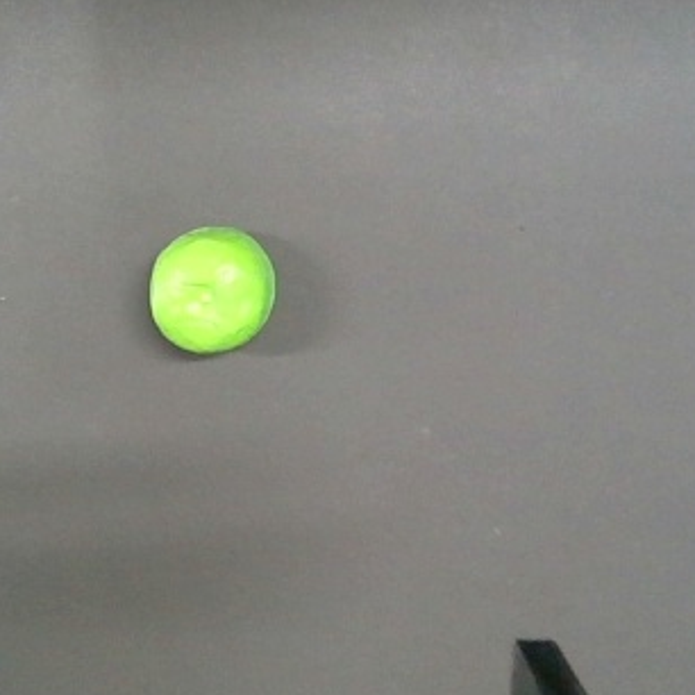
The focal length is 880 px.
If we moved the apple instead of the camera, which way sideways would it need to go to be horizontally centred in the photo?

right

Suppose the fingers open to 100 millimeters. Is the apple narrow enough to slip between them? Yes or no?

Yes.

